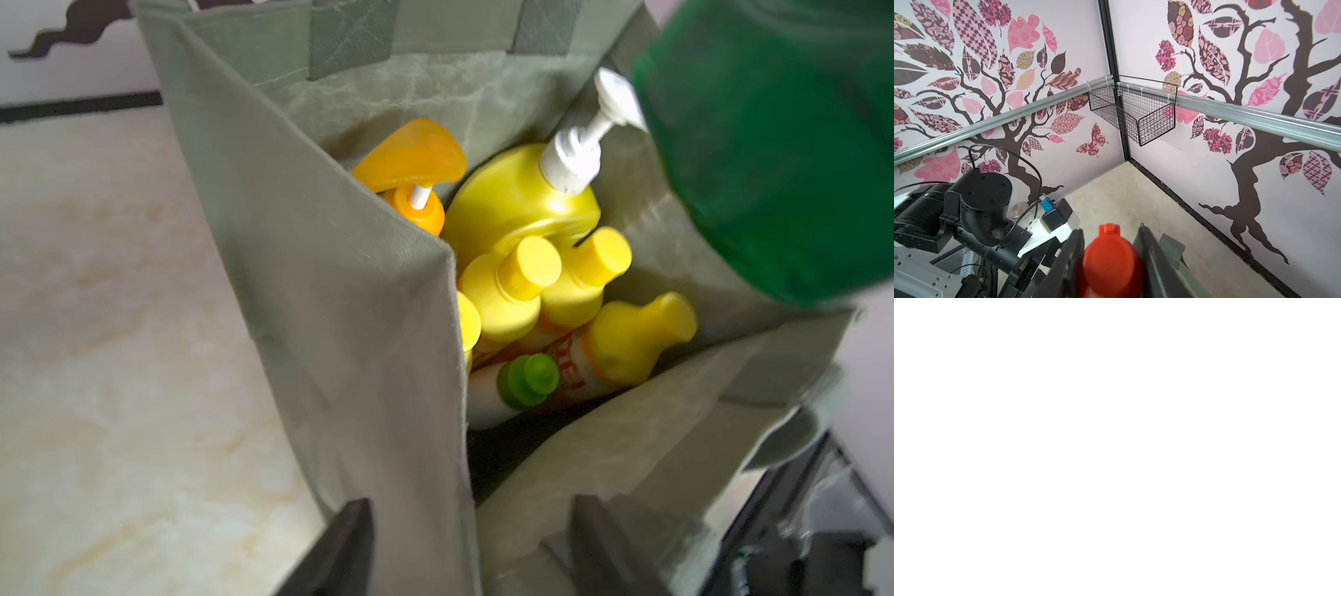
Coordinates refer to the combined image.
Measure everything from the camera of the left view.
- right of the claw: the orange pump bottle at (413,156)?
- No.
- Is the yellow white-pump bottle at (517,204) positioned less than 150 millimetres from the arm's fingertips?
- No.
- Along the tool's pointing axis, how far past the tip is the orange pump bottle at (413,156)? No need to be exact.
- Something like 11 centimetres.
